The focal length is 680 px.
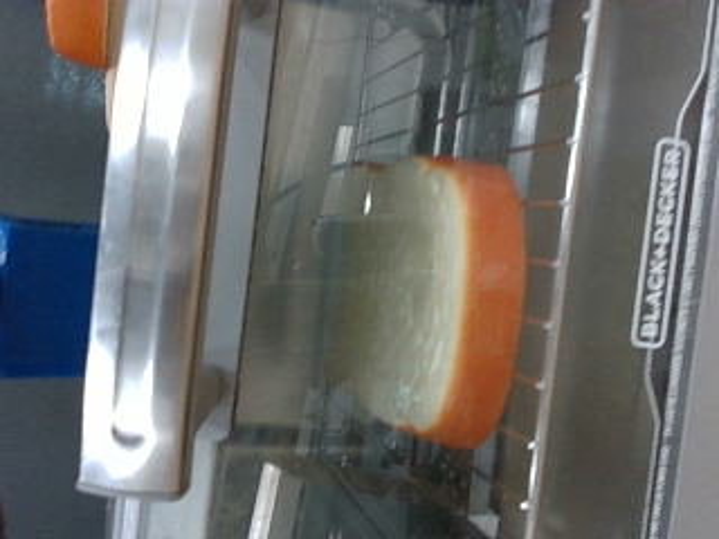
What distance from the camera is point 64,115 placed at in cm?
48.6

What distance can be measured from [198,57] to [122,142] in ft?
0.071

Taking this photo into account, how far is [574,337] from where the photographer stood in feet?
0.658

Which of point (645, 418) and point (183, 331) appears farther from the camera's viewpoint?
point (645, 418)

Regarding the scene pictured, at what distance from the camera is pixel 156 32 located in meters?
0.129

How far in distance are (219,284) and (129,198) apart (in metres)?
0.055

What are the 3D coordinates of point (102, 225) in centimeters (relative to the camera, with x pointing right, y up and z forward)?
(-5.1, 0.8, 13.2)

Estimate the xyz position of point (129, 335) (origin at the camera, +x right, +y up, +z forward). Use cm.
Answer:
(-4.6, -1.3, 13.2)

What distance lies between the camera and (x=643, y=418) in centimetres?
20.9

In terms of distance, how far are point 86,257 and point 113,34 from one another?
0.083m

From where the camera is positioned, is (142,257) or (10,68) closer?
(142,257)

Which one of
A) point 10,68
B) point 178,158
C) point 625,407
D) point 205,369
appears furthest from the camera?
point 10,68

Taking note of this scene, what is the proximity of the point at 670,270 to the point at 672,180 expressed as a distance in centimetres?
2.7

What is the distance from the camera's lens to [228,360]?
18.4cm

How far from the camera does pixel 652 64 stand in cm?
20.1

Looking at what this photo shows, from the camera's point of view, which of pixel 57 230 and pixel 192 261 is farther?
pixel 57 230

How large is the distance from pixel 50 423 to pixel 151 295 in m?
0.496

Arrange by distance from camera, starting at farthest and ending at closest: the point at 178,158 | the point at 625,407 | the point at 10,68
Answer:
the point at 10,68
the point at 625,407
the point at 178,158

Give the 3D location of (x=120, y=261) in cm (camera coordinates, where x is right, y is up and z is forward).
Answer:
(-4.8, 0.1, 13.1)

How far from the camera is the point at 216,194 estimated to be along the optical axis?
0.135 m

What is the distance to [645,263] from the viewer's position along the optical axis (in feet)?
0.672

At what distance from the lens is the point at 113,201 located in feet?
0.428
